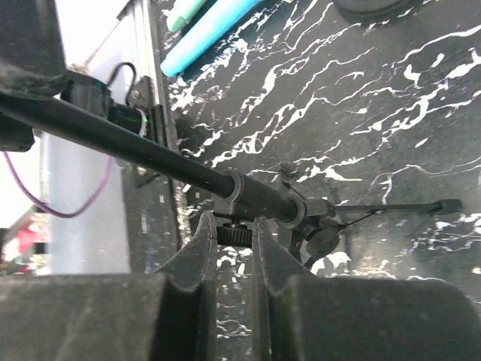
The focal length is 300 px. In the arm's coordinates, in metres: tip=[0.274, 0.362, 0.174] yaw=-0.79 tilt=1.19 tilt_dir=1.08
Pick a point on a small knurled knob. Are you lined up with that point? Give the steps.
Small knurled knob: at (237, 235)
Where the gripper would land if lowered straight down: (276, 227)
Error right in the picture: about 0.008 m, after correcting for the viewing angle (in raw pixels, the point is left of the landing spot)
Error up in the picture: about -0.006 m
Picture right, in the arm's axes = (cos(yaw), sin(yaw)) = (cos(-0.79), sin(-0.79)) = (0.704, -0.710)
Picture up, in the arm's axes = (-sin(yaw), cos(yaw)) = (0.710, 0.704)
Move = error right * picture right + error up * picture up = 0.008 * (0.704, -0.710) + (-0.006) * (0.710, 0.704) = (0.001, -0.010) m
New position = tip + move = (0.274, 0.362) + (0.001, -0.010) = (0.275, 0.352) m
Length of the move = sqrt(0.001^2 + (-0.010)^2) = 0.010 m
Lined up (within 0.02 m)? 0.010 < 0.02, so yes
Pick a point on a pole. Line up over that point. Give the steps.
Pole: at (150, 154)
Where the gripper would land if lowered straight down: (276, 227)
Error right in the picture: about 0.005 m, after correcting for the viewing angle (in raw pixels, the point is left of the landing spot)
Error up in the picture: about 0.019 m
Picture right, in the arm's axes = (cos(yaw), sin(yaw)) = (cos(-0.79), sin(-0.79)) = (0.704, -0.710)
Picture up, in the arm's axes = (-sin(yaw), cos(yaw)) = (0.710, 0.704)
Move = error right * picture right + error up * picture up = 0.005 * (0.704, -0.710) + 0.019 * (0.710, 0.704) = (0.017, 0.010) m
New position = tip + move = (0.274, 0.362) + (0.017, 0.010) = (0.291, 0.372) m
Length of the move = sqrt(0.017^2 + 0.010^2) = 0.01972 m
Already lined up (within 0.02 m)? 0.01972 < 0.02, so yes
